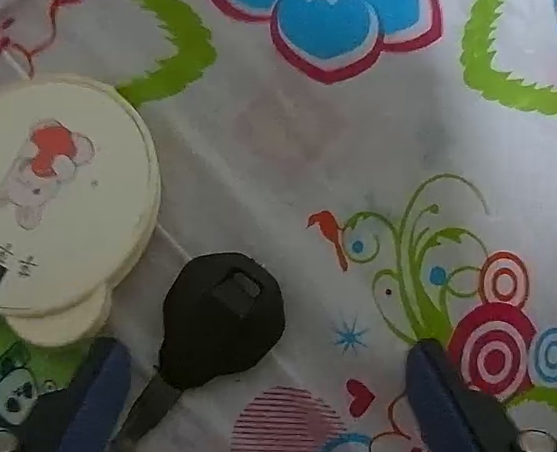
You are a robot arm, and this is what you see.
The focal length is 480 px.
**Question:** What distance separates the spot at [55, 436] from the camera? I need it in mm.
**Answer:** Roughly 75 millimetres

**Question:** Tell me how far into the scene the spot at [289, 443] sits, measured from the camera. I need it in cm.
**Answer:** Roughly 12.1 centimetres

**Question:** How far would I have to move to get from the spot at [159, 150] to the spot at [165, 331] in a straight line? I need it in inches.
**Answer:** Roughly 2.0 inches

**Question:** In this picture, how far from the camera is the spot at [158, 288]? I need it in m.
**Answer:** Roughly 0.129 metres

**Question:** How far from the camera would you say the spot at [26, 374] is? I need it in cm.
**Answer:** Roughly 11.6 centimetres

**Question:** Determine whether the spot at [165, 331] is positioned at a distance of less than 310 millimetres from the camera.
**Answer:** Yes

